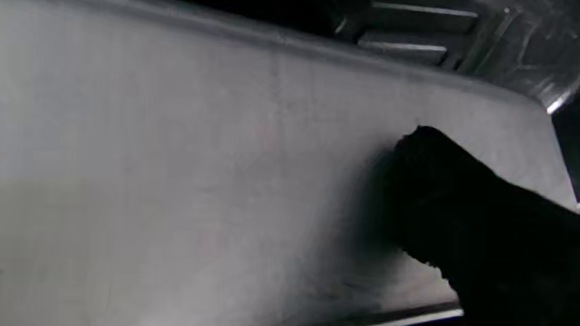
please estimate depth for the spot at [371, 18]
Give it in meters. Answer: 0.163 meters
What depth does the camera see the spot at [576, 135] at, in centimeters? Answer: 24.3 centimeters
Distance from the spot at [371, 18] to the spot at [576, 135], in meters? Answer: 0.160 meters
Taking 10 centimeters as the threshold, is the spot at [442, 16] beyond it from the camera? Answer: yep
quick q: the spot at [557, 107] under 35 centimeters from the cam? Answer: yep
